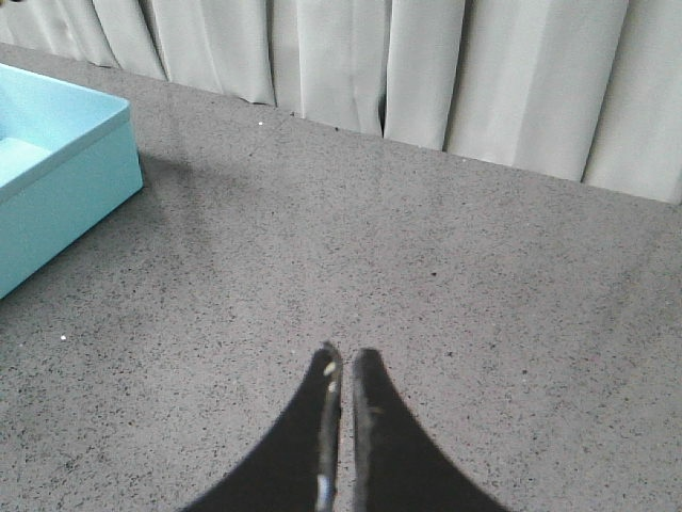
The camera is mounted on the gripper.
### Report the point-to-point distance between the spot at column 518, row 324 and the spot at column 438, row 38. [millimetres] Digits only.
313

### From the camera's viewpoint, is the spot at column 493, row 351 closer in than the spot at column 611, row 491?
no

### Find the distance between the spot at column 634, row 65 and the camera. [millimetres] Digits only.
523

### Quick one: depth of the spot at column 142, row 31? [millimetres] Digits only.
721

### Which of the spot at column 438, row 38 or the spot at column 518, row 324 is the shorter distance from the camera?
spot at column 518, row 324

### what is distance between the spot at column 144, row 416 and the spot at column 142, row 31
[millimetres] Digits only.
548

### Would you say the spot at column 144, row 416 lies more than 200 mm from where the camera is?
yes

